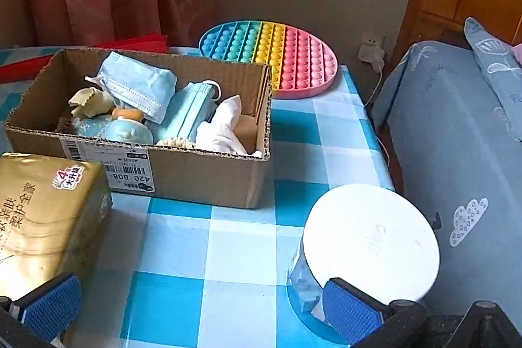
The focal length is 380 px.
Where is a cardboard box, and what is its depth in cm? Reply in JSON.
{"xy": [228, 180], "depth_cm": 30.5}
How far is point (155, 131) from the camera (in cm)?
35.5
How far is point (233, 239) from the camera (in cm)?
31.4
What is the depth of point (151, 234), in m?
0.314
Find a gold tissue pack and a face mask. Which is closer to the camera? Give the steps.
Gold tissue pack: pixel (31, 226), depth ≈ 23.8 cm
Face mask: pixel (135, 84), depth ≈ 34.7 cm
Depths: 23.8 < 34.7
Closer: gold tissue pack
